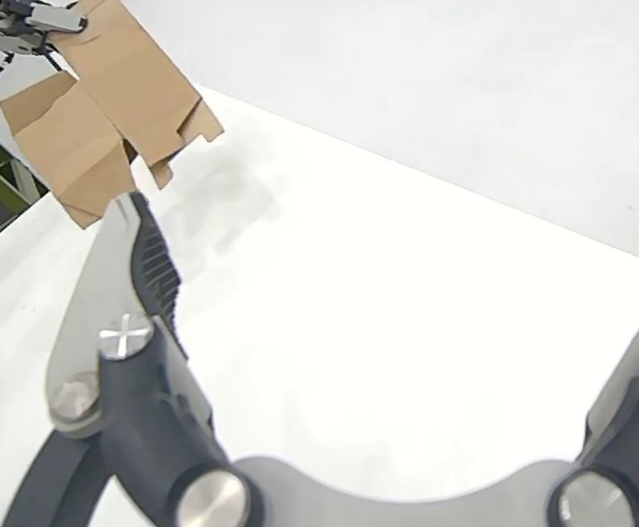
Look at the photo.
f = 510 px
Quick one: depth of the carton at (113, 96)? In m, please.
Around 0.506 m.
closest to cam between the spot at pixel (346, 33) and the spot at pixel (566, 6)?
It looks like the spot at pixel (566, 6) is nearer.
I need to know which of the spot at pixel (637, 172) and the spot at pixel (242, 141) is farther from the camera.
Looks like the spot at pixel (637, 172).
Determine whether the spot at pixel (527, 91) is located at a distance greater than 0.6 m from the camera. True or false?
True
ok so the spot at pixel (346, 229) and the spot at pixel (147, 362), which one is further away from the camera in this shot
It would be the spot at pixel (346, 229).
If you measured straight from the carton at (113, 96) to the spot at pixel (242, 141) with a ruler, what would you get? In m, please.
That's roughly 0.178 m.
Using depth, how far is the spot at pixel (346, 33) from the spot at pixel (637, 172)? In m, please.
My estimate is 1.456 m.
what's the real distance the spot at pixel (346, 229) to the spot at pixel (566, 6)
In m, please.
Just about 1.585 m.
